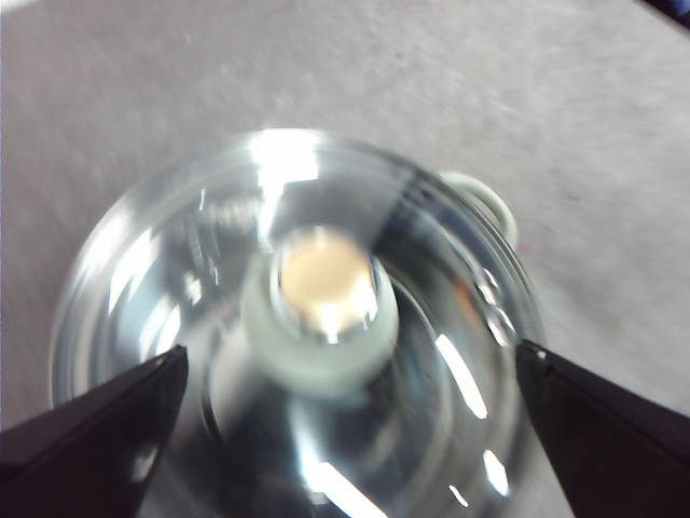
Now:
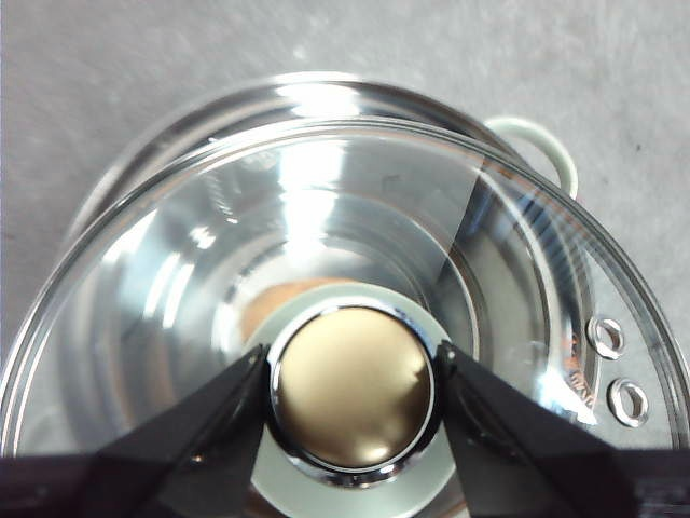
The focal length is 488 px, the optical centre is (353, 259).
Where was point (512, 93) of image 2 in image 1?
[458, 156]
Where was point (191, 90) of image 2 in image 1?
[169, 164]
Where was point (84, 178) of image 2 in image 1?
[69, 247]
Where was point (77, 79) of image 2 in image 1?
[63, 158]
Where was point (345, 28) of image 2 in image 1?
[308, 107]
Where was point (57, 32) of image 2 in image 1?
[44, 118]
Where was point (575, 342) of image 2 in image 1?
hidden
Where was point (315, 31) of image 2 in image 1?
[281, 110]
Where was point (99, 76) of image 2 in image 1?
[84, 155]
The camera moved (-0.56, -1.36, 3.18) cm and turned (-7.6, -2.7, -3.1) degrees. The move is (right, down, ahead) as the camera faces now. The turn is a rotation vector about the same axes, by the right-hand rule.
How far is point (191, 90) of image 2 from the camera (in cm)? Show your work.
Match in image 1: (169, 164)
Lens distortion: small
With the camera's turn undone = (169, 164) rotated by (7.6, 2.7, 3.1) degrees = (196, 87)
Disparity in x = 196 - 191 = 5 px, too small to triangulate
Depth ≈ 40.1 cm
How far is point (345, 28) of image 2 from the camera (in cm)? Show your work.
Match in image 1: (308, 107)
Lens distortion: small
With the camera's turn undone = (308, 107) rotated by (7.6, 2.7, 3.1) degrees = (340, 31)
Disparity in x = 340 - 345 = -5 px, too small to triangulate
Depth ≈ 44.2 cm
